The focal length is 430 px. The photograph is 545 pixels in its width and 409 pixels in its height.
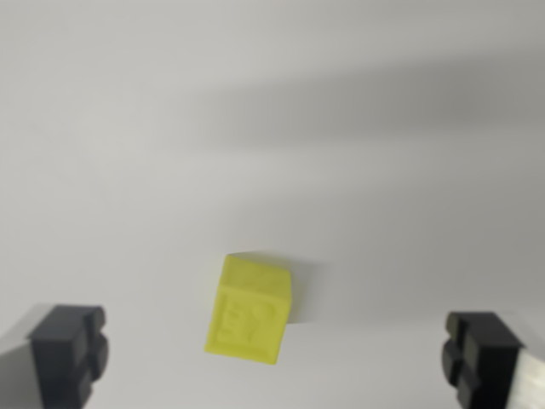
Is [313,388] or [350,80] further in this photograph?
[313,388]

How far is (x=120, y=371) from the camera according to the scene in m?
0.380

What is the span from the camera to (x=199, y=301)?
36.3 cm

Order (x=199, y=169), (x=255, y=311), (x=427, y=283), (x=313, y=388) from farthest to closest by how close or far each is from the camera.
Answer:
(x=313, y=388) > (x=427, y=283) > (x=199, y=169) > (x=255, y=311)

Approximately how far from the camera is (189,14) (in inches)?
12.00

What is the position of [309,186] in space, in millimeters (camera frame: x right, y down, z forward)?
(24, -15, 338)

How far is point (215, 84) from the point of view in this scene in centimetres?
31.7

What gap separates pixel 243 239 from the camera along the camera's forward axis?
34.9cm

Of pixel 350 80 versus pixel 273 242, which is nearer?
pixel 350 80

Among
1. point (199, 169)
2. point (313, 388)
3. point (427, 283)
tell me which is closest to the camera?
point (199, 169)

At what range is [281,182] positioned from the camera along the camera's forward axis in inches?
13.27

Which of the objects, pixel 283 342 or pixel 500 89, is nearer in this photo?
pixel 500 89

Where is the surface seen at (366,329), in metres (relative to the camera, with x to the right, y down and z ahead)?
(0.075, 0.106, 0.372)

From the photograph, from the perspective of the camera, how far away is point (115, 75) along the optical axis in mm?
315

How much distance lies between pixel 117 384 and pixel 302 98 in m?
0.294

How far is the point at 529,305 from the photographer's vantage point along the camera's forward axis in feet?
1.205

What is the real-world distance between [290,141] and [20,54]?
0.670ft

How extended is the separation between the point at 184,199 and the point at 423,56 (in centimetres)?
20.8

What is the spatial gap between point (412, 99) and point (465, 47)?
50mm

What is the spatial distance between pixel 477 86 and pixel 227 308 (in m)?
0.243

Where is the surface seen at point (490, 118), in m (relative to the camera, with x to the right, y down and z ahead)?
(0.158, -0.065, 0.326)

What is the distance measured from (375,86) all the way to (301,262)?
149mm

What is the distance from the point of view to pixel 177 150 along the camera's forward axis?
0.330 metres
